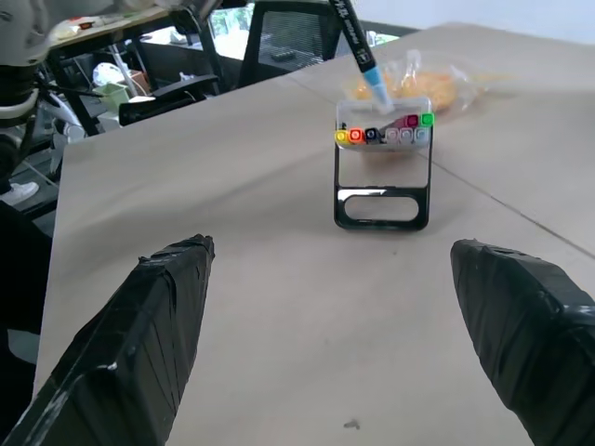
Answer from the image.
1. How far from the camera would you say the surface at 62,229 is?
[A] 1.872 m
[B] 0.395 m
[C] 0.860 m
[B]
2. Give me the range from the camera to the pen holder at 383,174.
[A] 0.358 m
[B] 0.206 m
[C] 1.084 m
[D] 0.623 m
[A]
3. When you look at this photo, can you tell me which of the two, the surface at 286,234 or the surface at 528,295, is positioned farther away from the camera that took it?
[A] the surface at 286,234
[B] the surface at 528,295
[A]
